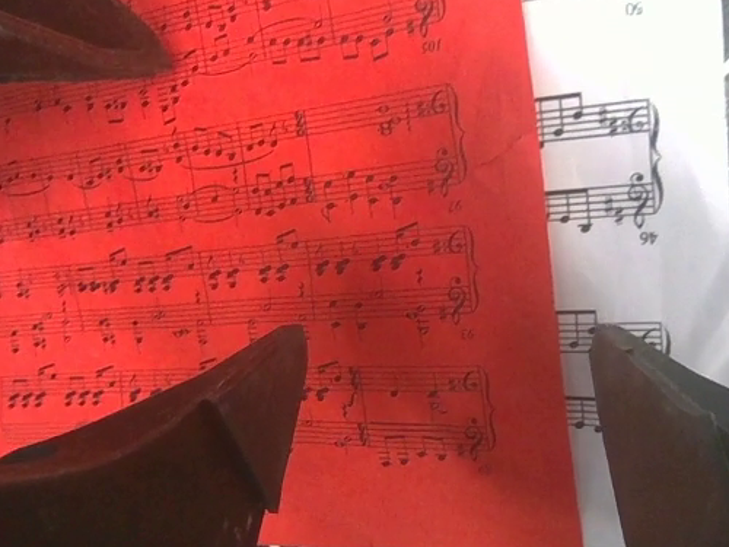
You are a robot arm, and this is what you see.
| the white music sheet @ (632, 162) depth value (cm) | 13.9 |
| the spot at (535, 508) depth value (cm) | 16.3 |
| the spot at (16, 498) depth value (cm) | 5.6 |
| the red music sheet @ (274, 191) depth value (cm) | 18.0 |
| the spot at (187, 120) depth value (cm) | 18.8 |
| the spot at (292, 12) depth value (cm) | 16.7 |
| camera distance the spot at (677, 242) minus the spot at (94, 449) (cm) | 5.7 |
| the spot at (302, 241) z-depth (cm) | 17.9 |
